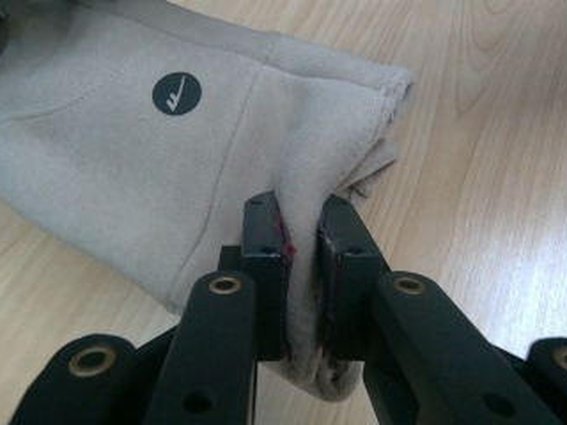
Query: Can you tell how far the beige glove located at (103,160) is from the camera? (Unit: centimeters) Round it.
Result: around 14 cm
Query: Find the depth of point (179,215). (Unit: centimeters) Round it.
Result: around 13 cm
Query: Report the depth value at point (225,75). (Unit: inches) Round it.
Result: around 6 in
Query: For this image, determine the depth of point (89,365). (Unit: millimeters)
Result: around 56 mm
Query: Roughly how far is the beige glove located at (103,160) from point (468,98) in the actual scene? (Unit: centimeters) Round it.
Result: around 18 cm
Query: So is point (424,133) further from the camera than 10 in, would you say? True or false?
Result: false
